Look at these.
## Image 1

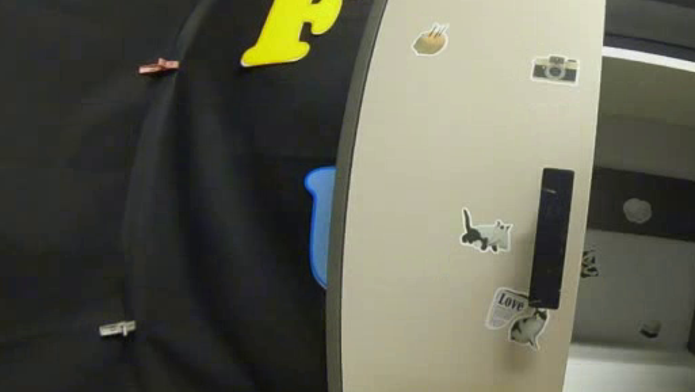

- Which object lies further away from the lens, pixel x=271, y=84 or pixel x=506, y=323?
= pixel x=271, y=84
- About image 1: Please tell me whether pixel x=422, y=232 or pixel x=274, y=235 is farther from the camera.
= pixel x=274, y=235
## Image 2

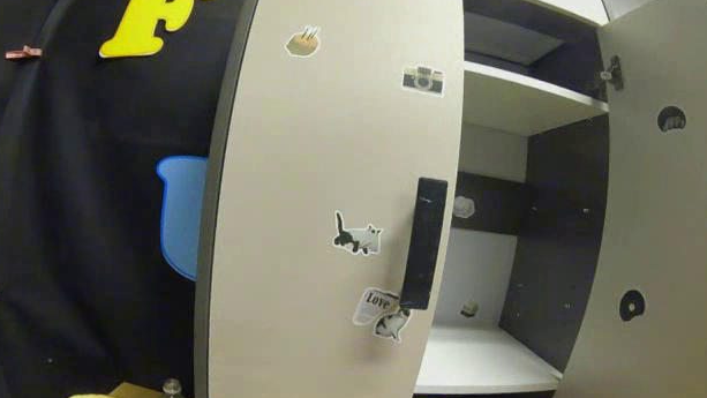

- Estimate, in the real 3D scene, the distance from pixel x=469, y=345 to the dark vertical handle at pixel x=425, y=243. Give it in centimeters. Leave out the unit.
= 34.0
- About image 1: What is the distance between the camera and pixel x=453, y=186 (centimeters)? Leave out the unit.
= 42.2
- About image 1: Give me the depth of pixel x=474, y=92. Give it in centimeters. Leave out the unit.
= 42.5
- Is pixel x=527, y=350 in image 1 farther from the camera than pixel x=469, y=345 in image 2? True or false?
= False
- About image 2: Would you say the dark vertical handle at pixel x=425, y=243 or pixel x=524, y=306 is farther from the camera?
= pixel x=524, y=306
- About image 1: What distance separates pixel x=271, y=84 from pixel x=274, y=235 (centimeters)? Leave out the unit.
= 37.4
